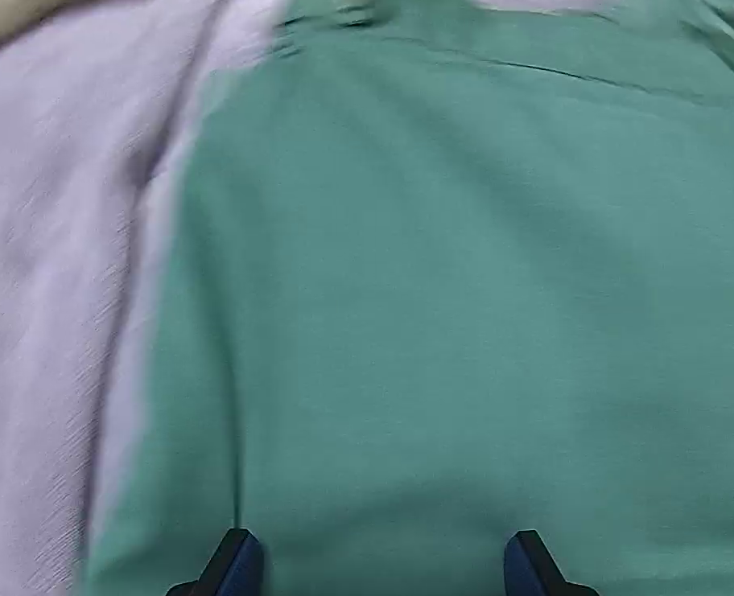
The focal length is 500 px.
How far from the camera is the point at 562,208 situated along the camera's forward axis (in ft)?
0.459

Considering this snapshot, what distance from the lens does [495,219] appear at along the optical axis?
14.0cm

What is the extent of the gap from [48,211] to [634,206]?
0.190m

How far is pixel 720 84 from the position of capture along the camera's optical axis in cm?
17.1

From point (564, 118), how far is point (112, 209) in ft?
0.515

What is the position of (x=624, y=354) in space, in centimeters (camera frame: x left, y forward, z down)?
(-6.7, 11.7, 1.2)

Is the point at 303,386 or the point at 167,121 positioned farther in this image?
the point at 167,121

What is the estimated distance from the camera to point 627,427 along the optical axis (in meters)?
0.109

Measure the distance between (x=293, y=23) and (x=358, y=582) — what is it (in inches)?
8.55

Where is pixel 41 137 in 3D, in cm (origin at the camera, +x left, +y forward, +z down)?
(12.5, 15.9, -7.0)

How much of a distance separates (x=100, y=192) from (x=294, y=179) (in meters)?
0.069

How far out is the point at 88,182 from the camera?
0.155m

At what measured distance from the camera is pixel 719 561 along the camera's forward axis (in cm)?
9.0

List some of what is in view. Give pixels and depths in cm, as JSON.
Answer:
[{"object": "green garment", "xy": [537, 346], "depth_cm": 12.1}]

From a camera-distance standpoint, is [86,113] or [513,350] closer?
[513,350]

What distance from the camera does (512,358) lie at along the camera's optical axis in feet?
0.396

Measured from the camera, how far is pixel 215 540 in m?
0.105
